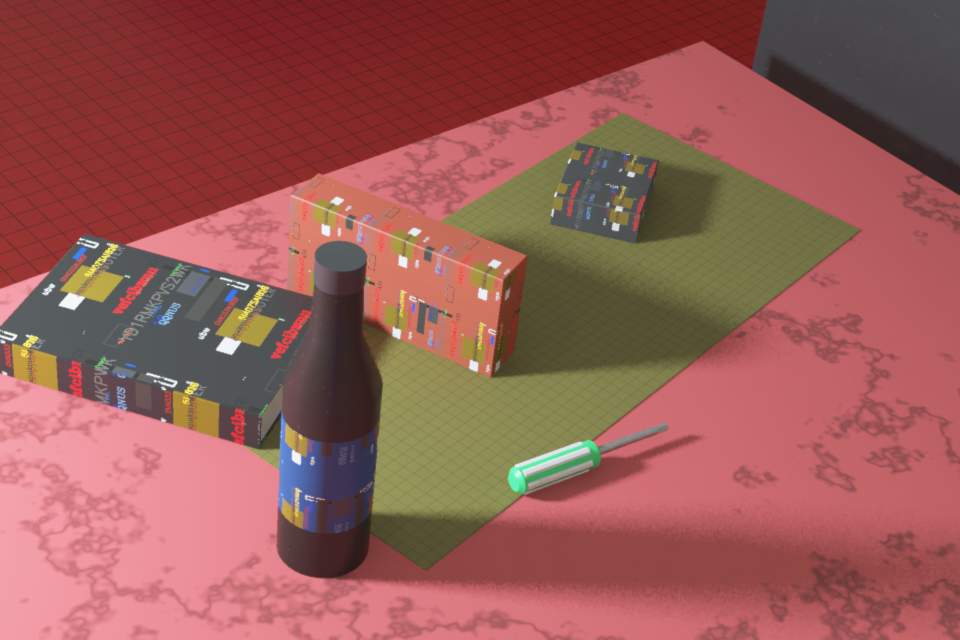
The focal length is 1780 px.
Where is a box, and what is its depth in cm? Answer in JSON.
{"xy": [414, 273], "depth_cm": 128.5}
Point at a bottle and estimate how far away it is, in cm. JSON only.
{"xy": [330, 425], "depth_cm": 104.9}
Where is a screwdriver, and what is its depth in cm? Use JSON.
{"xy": [569, 461], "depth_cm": 121.1}
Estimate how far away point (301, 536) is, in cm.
110.9
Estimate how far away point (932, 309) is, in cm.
142.7
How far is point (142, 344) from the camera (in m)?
1.25
